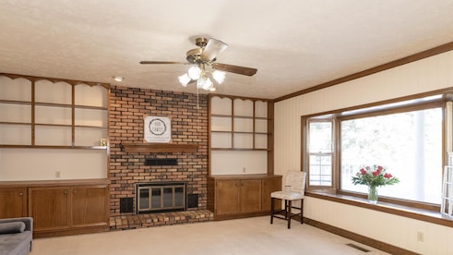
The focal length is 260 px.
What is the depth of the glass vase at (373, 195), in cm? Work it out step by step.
Opposite edges: (373, 185), (372, 203)
Physical size ≈ 27.6 cm
Size in pixels = √((373 − 372)² + (203 − 185)²) = 18 px
Depth = focal length × physical size / size in pixels = 260 × 27.6 / 18 = 398.7 cm
